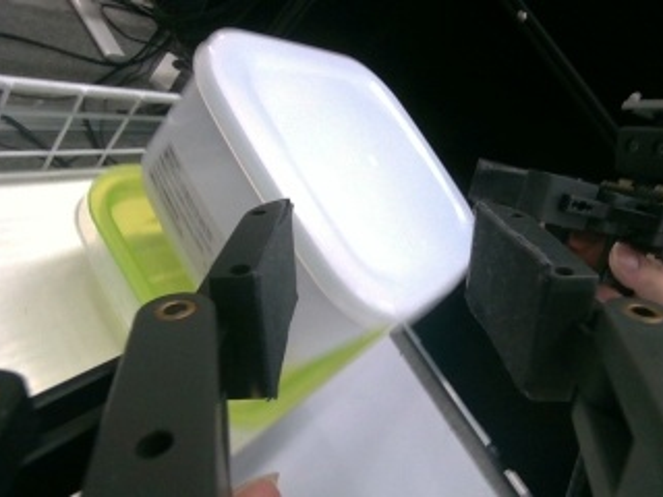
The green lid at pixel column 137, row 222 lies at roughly 7.2 in from the camera.
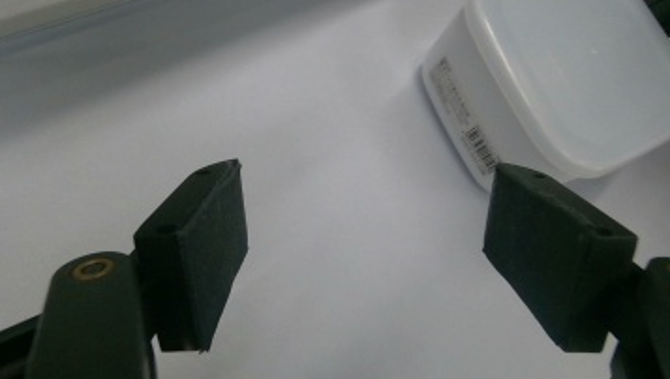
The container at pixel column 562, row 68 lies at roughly 7.7 in from the camera.
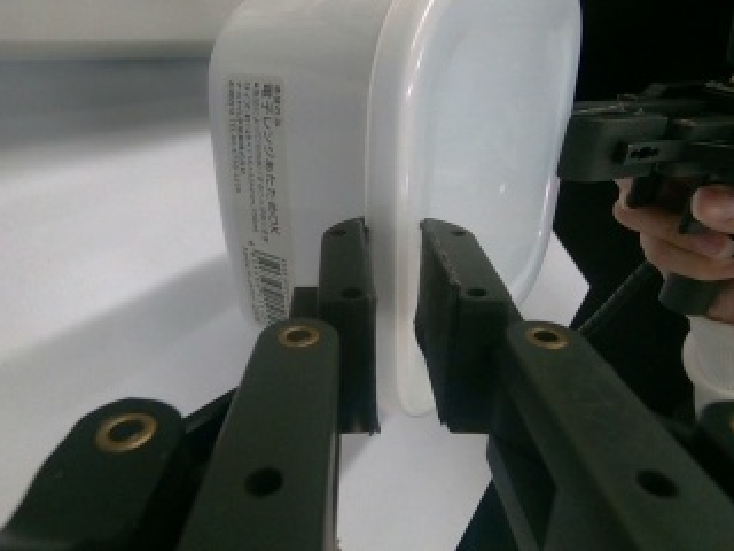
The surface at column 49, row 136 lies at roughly 8.3 in from the camera.
